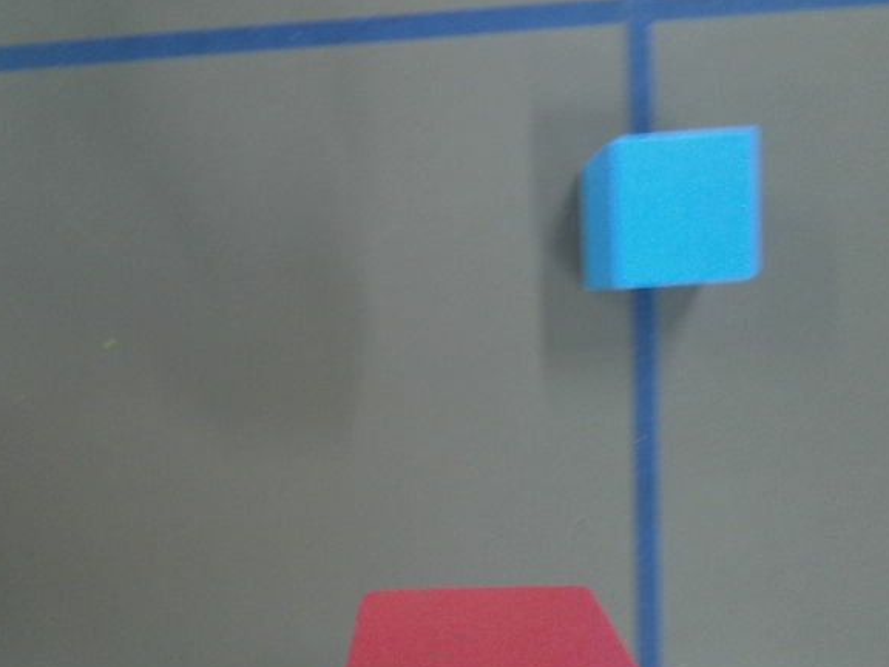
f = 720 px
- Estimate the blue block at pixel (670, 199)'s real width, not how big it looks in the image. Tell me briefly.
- Maybe 65 mm.
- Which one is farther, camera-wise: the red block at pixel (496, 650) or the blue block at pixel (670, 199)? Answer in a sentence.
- The blue block lies farther out.
